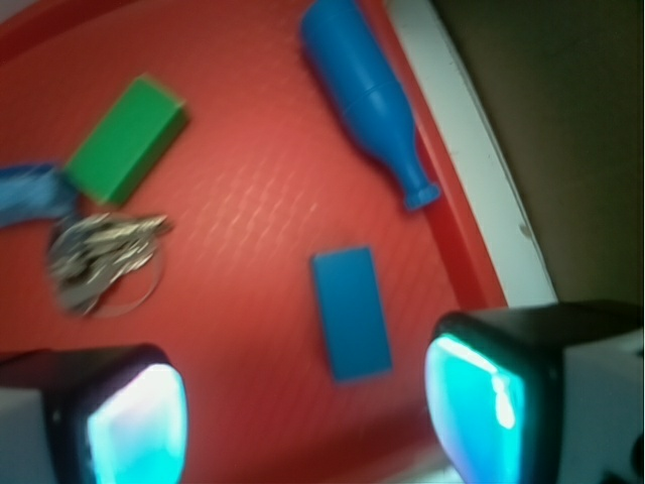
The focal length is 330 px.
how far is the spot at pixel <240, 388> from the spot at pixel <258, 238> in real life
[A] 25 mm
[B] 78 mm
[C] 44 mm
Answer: B
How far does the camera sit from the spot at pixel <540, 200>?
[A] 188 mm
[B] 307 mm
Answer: A
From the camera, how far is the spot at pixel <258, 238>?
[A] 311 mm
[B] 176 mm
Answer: B
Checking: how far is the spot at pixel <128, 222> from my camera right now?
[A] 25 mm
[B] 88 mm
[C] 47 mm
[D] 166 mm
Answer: D
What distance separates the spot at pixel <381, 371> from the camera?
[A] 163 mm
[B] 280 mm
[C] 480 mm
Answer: A
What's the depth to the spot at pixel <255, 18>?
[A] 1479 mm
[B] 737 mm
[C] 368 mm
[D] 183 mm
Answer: D
